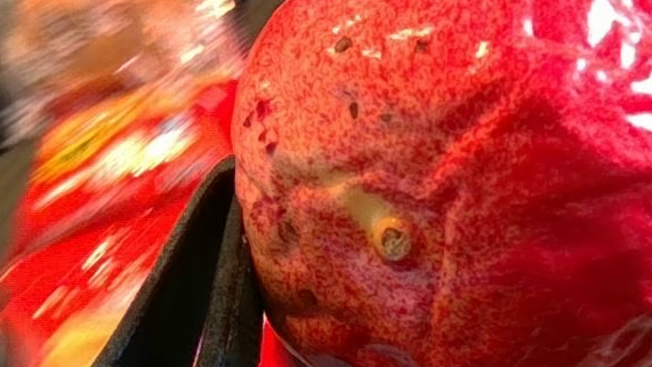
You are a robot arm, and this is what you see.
How far back from the lens is the point at (178, 183)? Answer in cm. -> I'd say 28.1 centimeters.
In this picture, how far from the camera is the point at (117, 212)? Answer in cm. -> Approximately 28.2 centimeters.
Let me know the depth of the point at (85, 249). Answer in cm. -> It's 27.5 centimeters away.
Depth reading at the point at (168, 201)? Answer in cm. -> Somewhere near 27.7 centimeters.
What depth does the camera see the point at (227, 62) at? Answer in cm. -> Around 32.8 centimeters.
how far the point at (178, 183) from the point at (85, 249)
Answer in cm. -> Approximately 4.0 centimeters.
